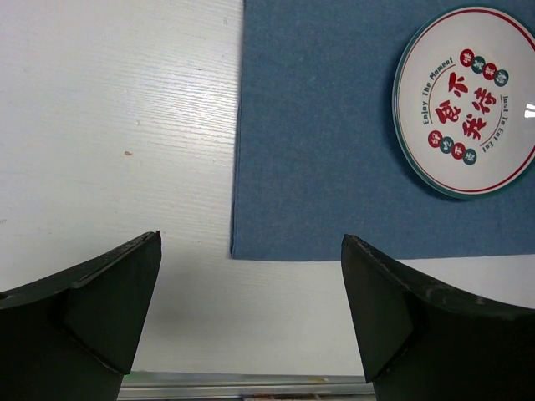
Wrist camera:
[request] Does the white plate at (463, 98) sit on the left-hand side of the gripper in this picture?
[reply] No.
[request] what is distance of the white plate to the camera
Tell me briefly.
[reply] 35.4 cm.
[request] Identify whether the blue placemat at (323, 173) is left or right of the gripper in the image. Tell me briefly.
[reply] Right, no doubt.
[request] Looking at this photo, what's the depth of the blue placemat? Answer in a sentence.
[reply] I'd say 33.0 cm.
